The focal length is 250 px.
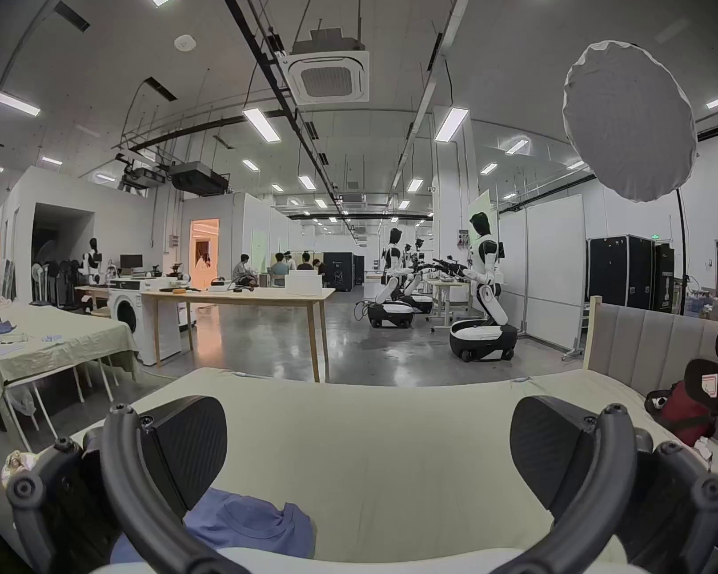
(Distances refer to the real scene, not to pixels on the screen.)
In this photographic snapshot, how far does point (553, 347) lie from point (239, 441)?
10.807ft

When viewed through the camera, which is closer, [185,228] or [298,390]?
[298,390]

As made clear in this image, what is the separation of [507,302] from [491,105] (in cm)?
488.9

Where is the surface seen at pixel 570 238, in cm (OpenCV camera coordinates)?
(233.1, -51.6, 211.4)

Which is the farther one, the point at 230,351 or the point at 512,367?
the point at 230,351

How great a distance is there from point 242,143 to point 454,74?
6.607 m

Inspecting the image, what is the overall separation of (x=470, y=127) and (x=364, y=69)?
4460 millimetres

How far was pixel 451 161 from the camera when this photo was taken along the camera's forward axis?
17.949 ft

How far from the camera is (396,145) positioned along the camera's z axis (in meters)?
7.071

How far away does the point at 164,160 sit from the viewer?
522.9cm

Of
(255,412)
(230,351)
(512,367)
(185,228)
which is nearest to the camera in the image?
(255,412)

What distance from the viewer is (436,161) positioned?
5.555 m

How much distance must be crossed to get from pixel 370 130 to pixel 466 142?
2782 mm

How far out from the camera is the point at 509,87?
12.021ft

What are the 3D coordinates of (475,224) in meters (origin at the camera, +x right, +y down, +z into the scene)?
(1.228, -0.662, 2.438)

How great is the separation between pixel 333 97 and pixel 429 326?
3697 millimetres

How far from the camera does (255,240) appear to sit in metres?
7.024

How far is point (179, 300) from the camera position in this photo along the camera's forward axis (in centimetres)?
176.6

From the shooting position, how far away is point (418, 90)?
4467 mm

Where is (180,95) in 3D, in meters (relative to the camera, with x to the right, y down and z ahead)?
(-4.187, -4.320, 3.707)

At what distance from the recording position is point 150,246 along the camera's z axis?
5.694m

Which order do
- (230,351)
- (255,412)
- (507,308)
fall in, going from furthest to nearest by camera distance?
1. (507,308)
2. (230,351)
3. (255,412)
